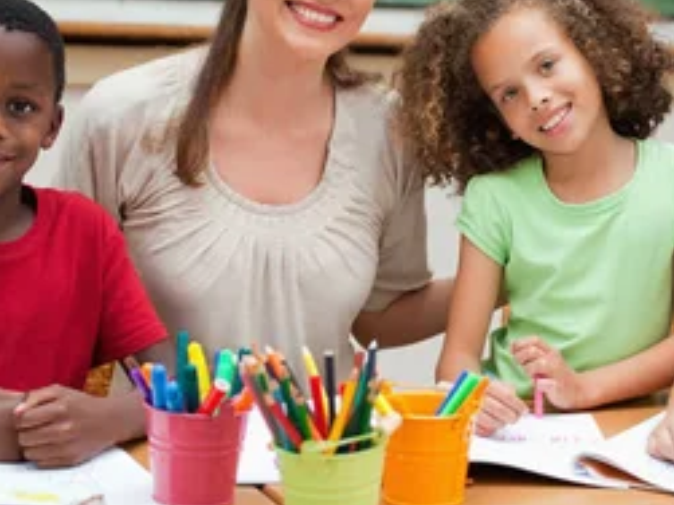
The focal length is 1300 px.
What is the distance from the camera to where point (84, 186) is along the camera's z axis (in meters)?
1.93

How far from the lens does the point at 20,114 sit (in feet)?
4.94

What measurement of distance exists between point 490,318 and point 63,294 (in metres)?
0.62

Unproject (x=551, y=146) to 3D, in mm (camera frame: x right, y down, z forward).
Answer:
(305, -151, 1832)

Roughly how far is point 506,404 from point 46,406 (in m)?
0.50

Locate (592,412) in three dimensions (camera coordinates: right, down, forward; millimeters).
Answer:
(330, 208, 1668)

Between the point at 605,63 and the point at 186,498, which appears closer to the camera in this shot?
the point at 186,498

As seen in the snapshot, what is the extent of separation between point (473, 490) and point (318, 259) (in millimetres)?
683

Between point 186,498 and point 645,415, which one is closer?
point 186,498

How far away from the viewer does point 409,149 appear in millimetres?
1985

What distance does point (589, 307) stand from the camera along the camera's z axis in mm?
1842

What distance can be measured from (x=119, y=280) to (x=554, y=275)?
621mm

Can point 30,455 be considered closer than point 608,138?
Yes

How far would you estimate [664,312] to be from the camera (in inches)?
72.6

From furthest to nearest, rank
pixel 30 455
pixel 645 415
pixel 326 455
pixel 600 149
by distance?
1. pixel 600 149
2. pixel 645 415
3. pixel 30 455
4. pixel 326 455

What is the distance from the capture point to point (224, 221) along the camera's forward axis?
189 cm

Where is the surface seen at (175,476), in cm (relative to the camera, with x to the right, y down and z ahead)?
(-14, 20, 120)

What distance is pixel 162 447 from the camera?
1.21 metres

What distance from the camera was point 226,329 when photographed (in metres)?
1.91

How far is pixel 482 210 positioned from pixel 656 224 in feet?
0.83

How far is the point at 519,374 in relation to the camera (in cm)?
185

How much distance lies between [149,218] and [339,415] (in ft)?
2.93

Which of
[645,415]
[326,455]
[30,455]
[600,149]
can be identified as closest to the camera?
[326,455]
